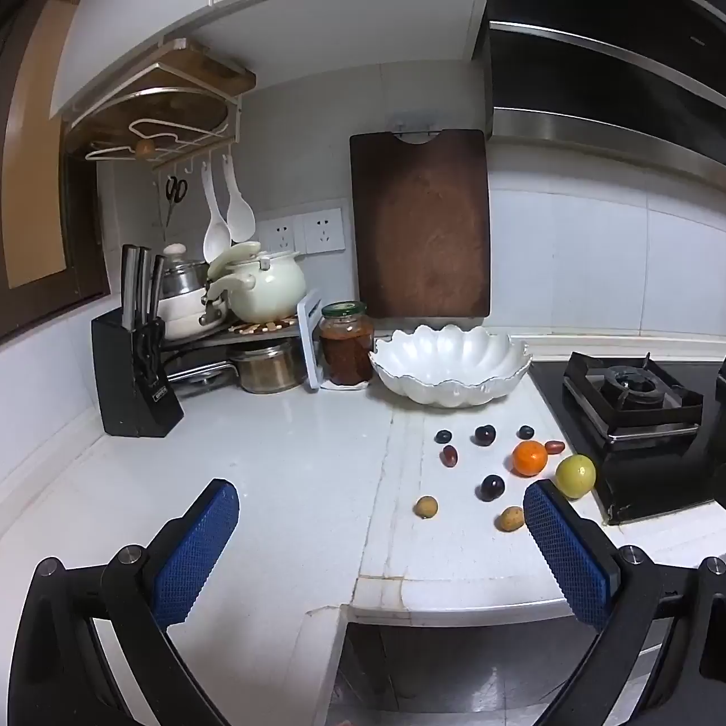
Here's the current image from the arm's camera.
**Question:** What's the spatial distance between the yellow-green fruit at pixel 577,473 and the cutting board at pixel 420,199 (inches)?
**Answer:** The distance is about 21.6 in.

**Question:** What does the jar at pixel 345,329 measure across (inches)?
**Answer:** I'd say 3.6 in.

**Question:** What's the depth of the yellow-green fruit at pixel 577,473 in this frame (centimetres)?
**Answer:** Roughly 32.0 cm from the viewpoint.

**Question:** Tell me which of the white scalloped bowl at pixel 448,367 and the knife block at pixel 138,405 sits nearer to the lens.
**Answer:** The nearer one is the knife block.

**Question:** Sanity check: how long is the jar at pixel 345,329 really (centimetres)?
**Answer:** Roughly 15.5 cm.

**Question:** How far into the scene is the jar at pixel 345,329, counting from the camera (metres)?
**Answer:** That's 0.605 m.

